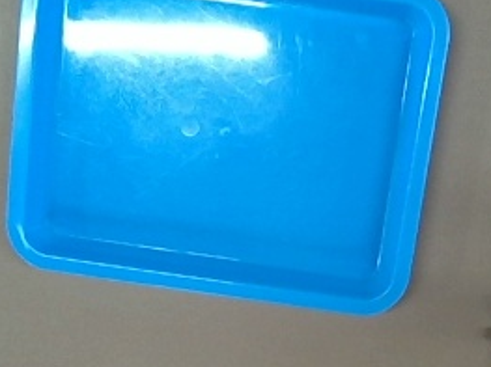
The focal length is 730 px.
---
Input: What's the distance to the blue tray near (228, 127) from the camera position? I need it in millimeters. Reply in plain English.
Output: Estimated at 605 mm.
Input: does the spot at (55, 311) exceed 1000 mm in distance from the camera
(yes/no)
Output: No.
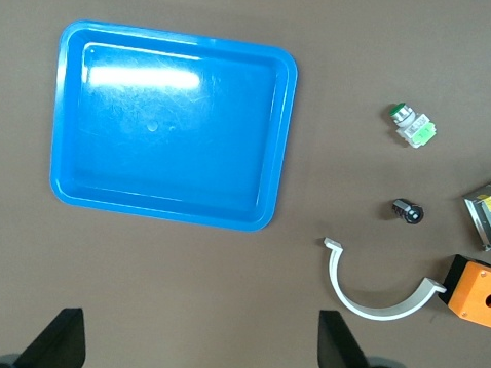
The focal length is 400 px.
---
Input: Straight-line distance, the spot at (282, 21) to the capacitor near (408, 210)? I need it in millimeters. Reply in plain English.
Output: approx 319 mm
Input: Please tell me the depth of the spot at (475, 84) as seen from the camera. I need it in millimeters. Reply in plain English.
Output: I'd say 583 mm.
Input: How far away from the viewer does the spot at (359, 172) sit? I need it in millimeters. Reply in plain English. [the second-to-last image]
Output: Its depth is about 596 mm.
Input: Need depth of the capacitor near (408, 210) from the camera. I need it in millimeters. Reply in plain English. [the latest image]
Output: 569 mm from the camera.
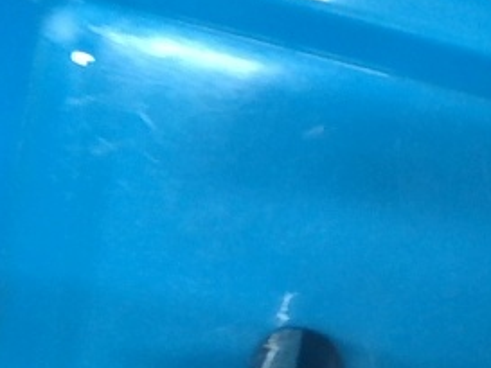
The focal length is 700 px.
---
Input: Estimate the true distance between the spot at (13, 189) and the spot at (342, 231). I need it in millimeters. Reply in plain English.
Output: The distance is about 100 mm.
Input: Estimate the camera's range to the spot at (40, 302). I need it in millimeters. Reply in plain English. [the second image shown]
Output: 630 mm from the camera.
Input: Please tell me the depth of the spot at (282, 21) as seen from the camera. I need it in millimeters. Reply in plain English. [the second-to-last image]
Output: Roughly 562 mm from the viewpoint.
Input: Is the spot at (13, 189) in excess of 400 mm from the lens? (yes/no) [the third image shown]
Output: No.
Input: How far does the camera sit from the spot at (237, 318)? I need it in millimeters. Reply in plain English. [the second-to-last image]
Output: Roughly 640 mm from the viewpoint.
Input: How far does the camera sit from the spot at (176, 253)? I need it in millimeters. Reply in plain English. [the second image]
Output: Estimated at 619 mm.
